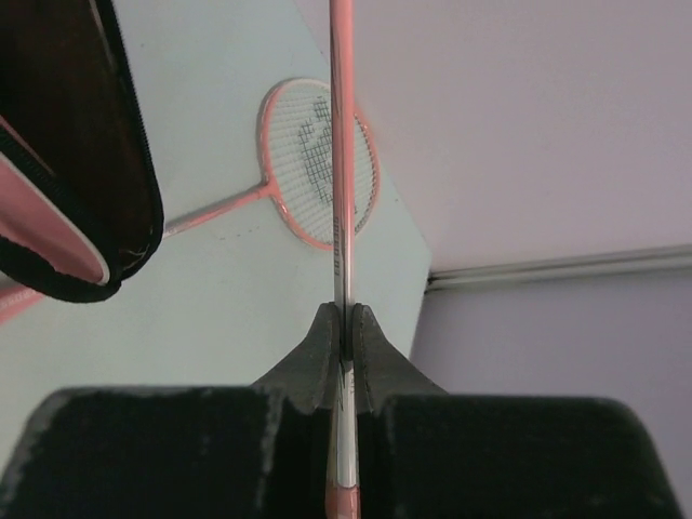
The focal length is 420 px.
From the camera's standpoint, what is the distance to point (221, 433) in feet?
0.11

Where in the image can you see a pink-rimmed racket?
(341, 130)

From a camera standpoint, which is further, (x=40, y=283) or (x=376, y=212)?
(x=376, y=212)

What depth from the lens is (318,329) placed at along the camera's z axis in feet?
0.38

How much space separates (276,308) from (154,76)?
8.88 inches

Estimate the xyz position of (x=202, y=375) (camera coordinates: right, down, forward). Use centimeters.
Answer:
(-11.5, 9.3, 33.8)

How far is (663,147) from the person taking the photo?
50.4cm

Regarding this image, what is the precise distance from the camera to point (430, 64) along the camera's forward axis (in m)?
0.51

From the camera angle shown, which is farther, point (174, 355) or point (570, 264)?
point (570, 264)

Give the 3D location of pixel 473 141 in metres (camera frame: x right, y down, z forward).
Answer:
(0.171, -0.160, 0.575)

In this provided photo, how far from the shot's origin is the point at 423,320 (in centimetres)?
77.6

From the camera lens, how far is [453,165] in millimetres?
616

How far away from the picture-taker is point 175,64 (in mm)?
352

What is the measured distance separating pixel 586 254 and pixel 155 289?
2.076 feet

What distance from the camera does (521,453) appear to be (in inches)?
1.23

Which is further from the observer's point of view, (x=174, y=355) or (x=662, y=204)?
(x=662, y=204)

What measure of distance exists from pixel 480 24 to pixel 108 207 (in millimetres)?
433

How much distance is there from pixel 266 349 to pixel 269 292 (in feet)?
0.18
